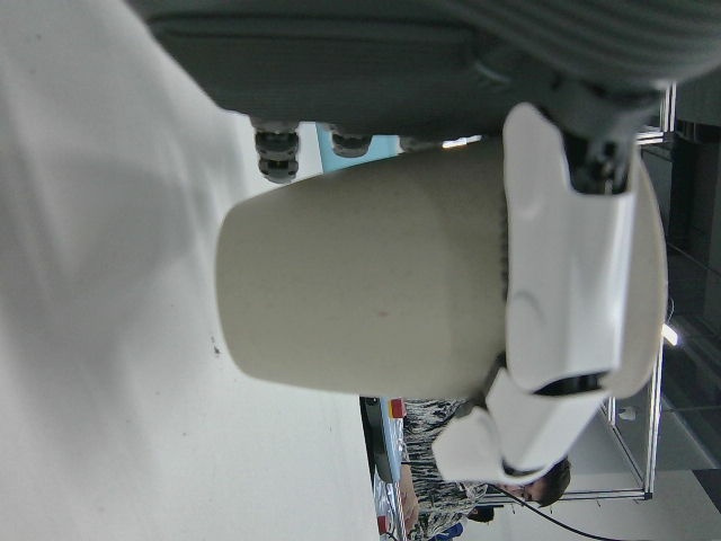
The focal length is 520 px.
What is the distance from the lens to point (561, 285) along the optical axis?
0.258ft

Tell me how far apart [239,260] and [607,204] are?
87 millimetres

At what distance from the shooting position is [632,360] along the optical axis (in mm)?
98

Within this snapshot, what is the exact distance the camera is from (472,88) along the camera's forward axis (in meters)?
0.084

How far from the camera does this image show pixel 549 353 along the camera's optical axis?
82mm

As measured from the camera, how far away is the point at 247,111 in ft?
0.315

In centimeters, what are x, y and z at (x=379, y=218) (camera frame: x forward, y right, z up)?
(11.6, 0.4, 1.1)

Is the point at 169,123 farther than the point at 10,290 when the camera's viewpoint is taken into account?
Yes

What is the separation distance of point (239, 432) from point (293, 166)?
0.156 metres

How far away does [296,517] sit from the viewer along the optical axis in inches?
13.28

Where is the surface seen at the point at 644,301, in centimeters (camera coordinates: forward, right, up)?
(9.6, 5.2, -0.6)

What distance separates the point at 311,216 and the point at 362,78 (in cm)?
4.7

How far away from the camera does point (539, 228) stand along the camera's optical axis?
80 millimetres

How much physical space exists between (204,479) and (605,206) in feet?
0.663

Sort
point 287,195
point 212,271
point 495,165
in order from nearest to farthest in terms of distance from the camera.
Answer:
point 495,165 < point 287,195 < point 212,271

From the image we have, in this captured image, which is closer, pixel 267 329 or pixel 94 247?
pixel 267 329

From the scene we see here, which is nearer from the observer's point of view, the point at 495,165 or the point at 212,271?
the point at 495,165

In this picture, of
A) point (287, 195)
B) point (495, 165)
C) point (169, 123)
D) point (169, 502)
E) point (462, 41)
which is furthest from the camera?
point (169, 123)

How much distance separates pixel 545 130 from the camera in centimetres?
7.6

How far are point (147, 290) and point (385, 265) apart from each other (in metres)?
0.113

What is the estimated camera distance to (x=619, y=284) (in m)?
0.078

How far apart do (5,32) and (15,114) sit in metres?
0.021

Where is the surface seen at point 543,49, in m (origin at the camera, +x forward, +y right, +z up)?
(0.065, 0.022, 0.027)
